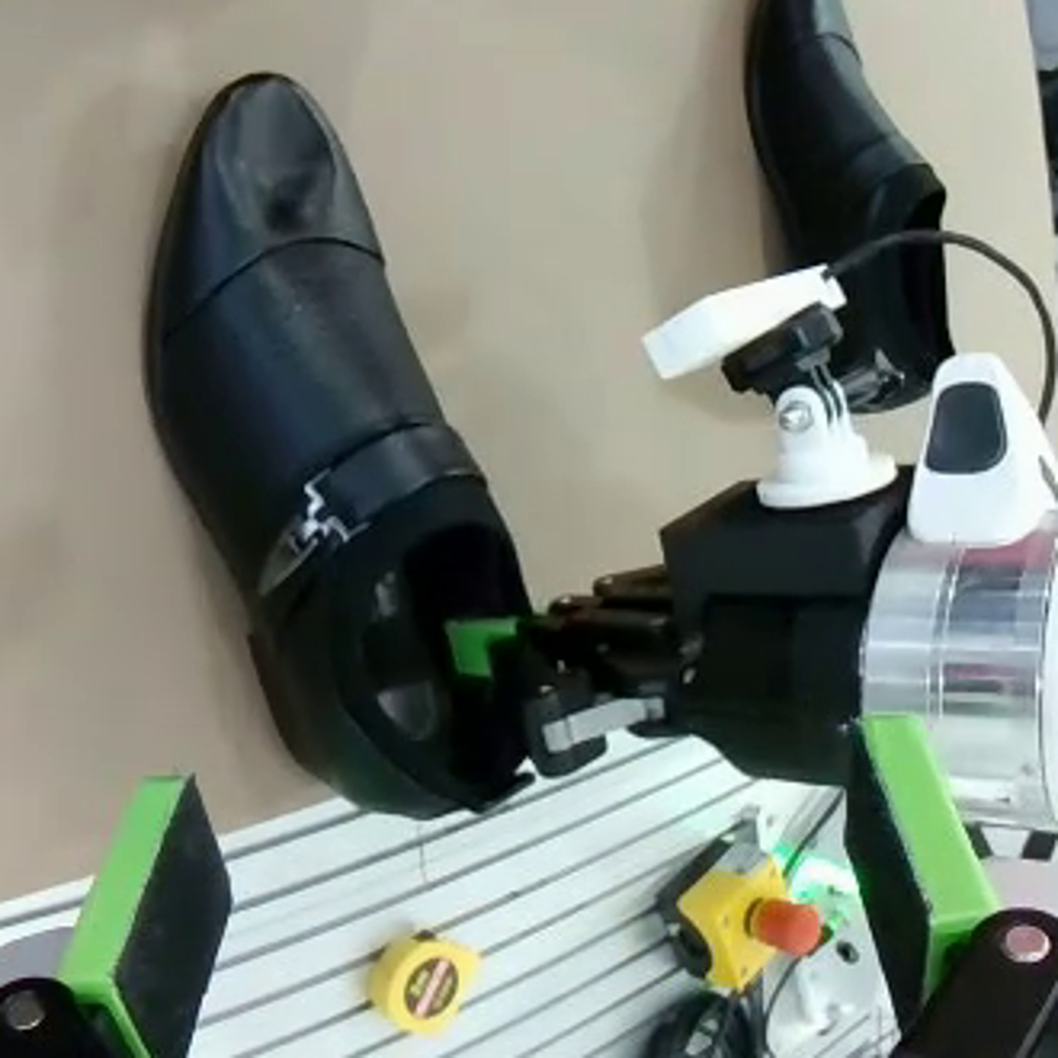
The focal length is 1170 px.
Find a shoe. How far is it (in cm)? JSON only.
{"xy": [341, 501], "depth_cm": 37.2}
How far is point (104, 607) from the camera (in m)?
0.396
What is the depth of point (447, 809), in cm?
39.8
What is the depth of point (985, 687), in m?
0.265
